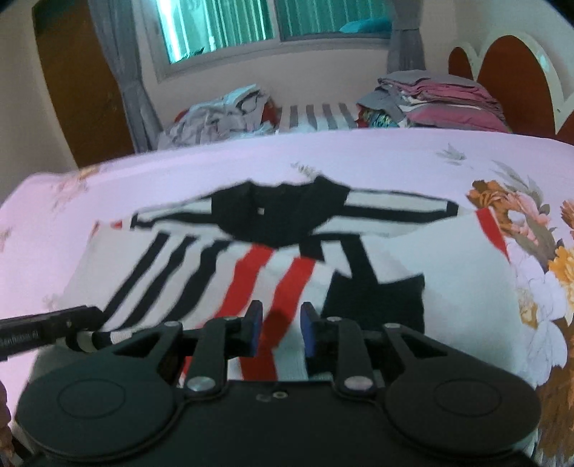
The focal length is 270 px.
Operator: depth check: pixel (107, 59) vs pixel (428, 331), which is farther
Robot: pixel (107, 59)
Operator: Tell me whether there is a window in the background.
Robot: Yes, there is.
Operator: More than 0.9 inches between the camera and pixel (282, 387)? True or false?
Robot: true
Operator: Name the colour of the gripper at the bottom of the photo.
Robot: The gripper is black.
Operator: What's the distance from my viewpoint to pixel (487, 240)? In inches, please.
Robot: about 7.6 inches
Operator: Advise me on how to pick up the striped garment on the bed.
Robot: Pinch a fold of the fabric and lift gently.
Operator: Check whether the pink bedspread @ (395, 162) lies at a greater depth than the spot @ (280, 230). True or false?
Robot: true
